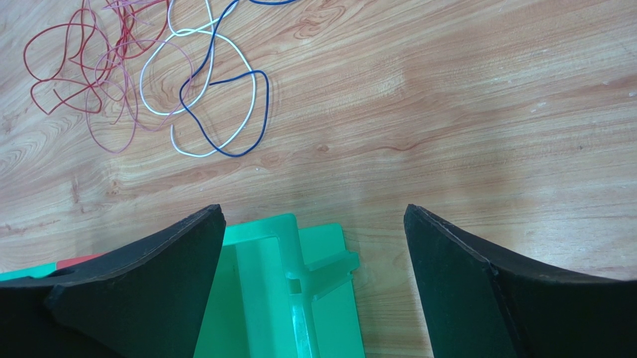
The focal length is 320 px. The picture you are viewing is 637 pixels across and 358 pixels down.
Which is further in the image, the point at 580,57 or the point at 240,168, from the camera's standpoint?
the point at 240,168

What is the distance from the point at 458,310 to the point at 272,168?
192 millimetres

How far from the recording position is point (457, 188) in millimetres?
195

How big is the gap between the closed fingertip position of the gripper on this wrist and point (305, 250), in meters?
0.03

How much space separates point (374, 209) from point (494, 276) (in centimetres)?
14.6

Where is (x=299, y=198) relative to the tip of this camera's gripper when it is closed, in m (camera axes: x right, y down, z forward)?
(-0.011, -0.001, 0.100)

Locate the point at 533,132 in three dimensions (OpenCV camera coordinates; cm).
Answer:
(12.2, -2.5, 17.7)

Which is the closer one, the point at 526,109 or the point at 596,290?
the point at 596,290

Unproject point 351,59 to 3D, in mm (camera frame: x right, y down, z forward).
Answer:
(27, -86, 234)

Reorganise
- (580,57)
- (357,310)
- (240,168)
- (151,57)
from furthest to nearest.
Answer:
(151,57) > (240,168) > (357,310) > (580,57)

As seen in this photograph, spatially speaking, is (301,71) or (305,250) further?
(301,71)

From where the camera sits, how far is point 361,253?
22.2 cm

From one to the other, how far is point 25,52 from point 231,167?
50.1 cm

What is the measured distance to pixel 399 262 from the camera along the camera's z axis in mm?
209

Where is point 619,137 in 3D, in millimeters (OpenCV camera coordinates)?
(153, -20, 160)

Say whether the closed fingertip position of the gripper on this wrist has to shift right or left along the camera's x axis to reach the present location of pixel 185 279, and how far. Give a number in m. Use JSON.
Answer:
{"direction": "left", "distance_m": 0.042}

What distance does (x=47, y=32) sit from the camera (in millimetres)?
486

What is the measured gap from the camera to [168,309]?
0.10 m

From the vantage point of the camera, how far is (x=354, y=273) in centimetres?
22.4

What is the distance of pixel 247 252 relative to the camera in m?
0.27

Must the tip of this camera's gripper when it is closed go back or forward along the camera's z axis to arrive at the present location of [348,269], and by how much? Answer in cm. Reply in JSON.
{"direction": "forward", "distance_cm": 4.9}

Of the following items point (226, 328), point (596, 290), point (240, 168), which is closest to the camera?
point (596, 290)

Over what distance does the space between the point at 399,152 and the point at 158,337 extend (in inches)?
6.74

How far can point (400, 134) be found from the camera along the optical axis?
0.701ft

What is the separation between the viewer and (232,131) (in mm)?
287

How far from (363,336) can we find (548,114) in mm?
177
